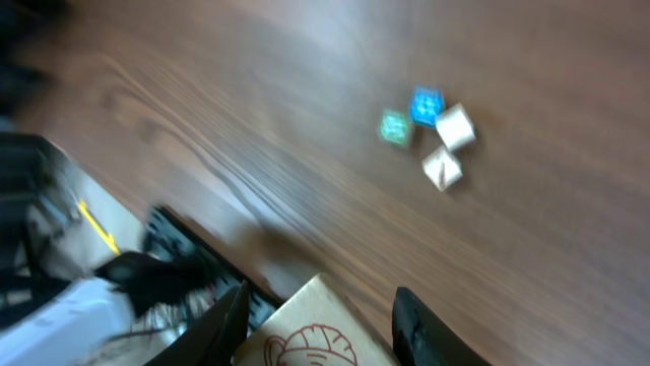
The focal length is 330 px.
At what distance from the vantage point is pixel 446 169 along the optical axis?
1.154 ft

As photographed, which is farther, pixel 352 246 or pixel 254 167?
pixel 254 167

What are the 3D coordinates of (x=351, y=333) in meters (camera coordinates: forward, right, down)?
(0.083, 0.008, 0.038)

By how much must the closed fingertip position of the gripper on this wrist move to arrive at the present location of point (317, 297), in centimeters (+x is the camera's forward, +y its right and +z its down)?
(-0.8, -0.1, -0.5)

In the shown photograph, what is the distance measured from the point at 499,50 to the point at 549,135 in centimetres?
10.5

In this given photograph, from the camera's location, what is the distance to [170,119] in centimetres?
56.7

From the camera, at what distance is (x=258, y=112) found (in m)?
0.487

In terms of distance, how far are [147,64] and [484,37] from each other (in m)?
0.541

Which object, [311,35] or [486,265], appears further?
[311,35]

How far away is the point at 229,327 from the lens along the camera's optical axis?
0.242 feet

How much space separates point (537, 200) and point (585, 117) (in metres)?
0.092

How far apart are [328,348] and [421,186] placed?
334 millimetres

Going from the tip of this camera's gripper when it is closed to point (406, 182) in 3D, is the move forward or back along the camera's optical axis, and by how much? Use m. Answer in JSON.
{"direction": "forward", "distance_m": 0.305}

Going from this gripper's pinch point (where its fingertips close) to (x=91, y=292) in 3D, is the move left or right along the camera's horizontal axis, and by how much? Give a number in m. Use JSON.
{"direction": "left", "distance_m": 0.260}

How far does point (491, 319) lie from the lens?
36.9 cm

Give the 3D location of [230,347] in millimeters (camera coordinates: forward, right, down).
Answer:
(77, -22, 39)

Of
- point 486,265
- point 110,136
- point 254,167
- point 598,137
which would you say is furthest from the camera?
point 110,136

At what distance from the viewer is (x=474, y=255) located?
1.221 feet

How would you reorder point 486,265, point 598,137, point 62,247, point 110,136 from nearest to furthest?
point 598,137
point 486,265
point 110,136
point 62,247

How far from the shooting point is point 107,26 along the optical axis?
627 millimetres

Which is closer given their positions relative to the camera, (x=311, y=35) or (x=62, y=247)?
(x=311, y=35)

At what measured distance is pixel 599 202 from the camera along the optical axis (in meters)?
0.321

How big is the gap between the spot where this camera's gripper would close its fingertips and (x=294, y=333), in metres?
0.013

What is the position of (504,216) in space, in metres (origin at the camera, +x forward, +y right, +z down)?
(0.357, 0.199, 0.037)

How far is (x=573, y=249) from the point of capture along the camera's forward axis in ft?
1.090

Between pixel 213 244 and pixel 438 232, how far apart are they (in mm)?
352

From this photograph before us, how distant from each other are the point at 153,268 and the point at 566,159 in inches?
18.79
